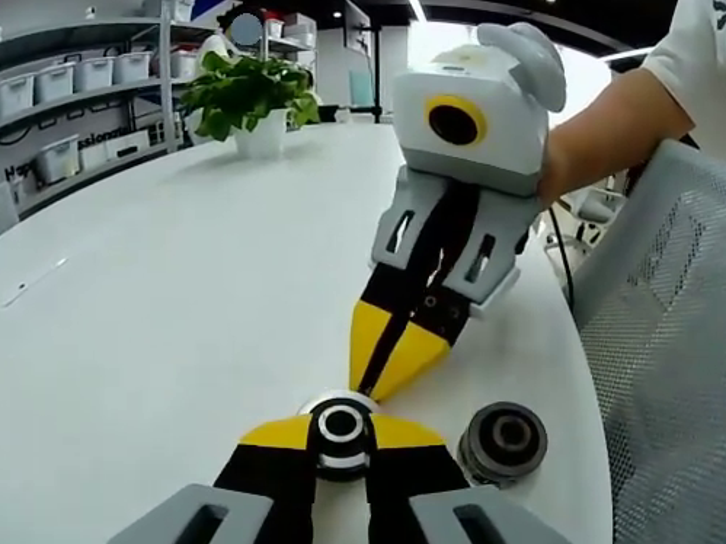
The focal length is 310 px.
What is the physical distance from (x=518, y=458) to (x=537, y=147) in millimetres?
138

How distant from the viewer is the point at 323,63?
468.1cm

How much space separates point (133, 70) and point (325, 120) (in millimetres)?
1494

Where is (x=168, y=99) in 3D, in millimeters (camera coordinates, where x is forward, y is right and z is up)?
(1725, -1468, 1322)

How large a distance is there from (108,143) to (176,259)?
2.330m

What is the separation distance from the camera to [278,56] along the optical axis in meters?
3.461

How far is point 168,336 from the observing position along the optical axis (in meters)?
0.186

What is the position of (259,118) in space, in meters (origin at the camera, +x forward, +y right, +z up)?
(0.650, -0.247, 0.373)

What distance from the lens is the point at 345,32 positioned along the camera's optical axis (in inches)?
58.64

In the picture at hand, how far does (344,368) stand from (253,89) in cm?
70.2

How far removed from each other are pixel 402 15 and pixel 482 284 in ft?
19.673

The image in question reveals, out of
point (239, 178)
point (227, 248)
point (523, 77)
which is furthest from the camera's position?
point (239, 178)

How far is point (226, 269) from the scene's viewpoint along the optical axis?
0.265m

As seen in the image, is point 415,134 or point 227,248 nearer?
point 415,134

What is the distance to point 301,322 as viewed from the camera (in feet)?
0.683

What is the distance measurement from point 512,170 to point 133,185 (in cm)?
83.3

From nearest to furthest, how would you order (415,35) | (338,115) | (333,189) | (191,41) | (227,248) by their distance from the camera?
(227,248), (333,189), (338,115), (191,41), (415,35)

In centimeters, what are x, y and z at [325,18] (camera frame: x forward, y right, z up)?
(405.4, -62.9, 449.8)

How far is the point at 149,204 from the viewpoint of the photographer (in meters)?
0.451

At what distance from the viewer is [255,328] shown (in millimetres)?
200

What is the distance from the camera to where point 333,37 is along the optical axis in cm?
443.7

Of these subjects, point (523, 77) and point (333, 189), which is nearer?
point (523, 77)

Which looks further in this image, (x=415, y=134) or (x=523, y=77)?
(x=415, y=134)
